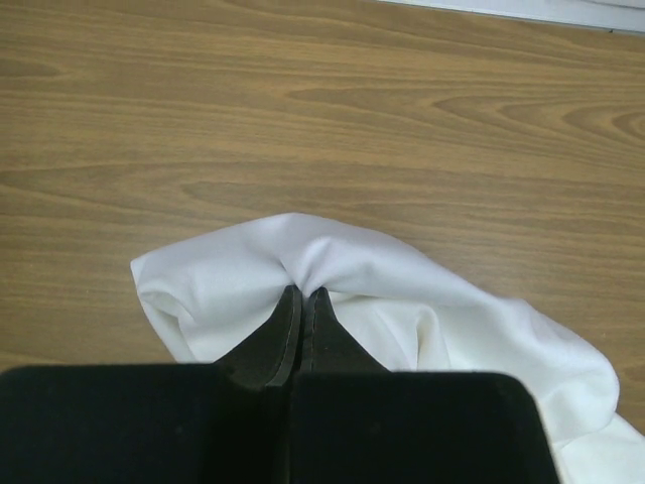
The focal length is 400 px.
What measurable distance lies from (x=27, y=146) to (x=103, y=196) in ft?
0.19

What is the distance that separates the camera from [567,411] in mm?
209

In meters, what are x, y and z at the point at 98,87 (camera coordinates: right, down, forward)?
(-0.148, -0.104, 0.255)

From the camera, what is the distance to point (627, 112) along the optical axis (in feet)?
0.89

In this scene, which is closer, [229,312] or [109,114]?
[229,312]

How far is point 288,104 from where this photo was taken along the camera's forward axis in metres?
0.26

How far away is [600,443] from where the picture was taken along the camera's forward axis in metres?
0.24

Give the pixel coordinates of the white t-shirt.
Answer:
(403, 292)

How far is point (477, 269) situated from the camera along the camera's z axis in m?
0.26

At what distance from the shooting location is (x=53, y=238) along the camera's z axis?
0.25 m

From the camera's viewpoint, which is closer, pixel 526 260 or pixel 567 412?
pixel 567 412

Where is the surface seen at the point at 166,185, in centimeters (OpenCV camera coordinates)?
(-10.3, -4.0, 25.5)

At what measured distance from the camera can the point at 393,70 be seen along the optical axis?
265 millimetres

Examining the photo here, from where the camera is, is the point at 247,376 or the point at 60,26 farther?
the point at 60,26

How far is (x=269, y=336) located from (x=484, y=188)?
0.711 ft

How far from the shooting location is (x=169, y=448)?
0.03 m

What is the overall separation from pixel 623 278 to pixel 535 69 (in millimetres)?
156

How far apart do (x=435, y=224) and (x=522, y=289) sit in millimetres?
74
